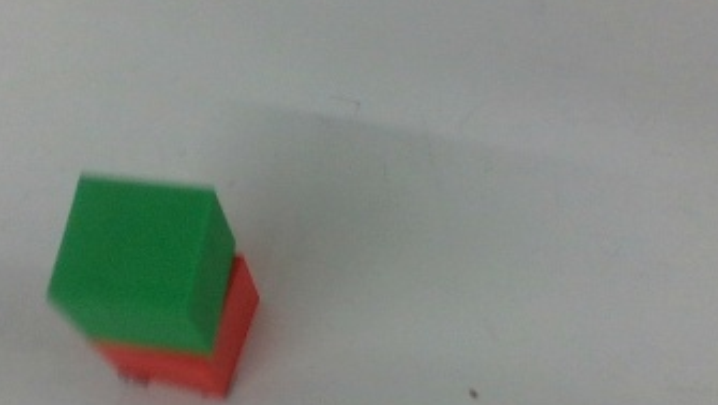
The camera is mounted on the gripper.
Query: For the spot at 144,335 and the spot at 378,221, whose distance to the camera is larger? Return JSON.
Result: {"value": "spot at 378,221"}
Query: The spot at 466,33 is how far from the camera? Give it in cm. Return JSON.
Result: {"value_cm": 50.1}
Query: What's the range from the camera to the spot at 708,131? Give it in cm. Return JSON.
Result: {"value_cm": 47.3}
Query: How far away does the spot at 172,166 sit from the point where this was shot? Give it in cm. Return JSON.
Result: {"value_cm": 47.1}
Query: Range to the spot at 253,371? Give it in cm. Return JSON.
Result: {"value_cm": 42.8}
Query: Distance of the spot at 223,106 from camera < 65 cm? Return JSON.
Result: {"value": true}
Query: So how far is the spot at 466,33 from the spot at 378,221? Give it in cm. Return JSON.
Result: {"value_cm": 11.4}
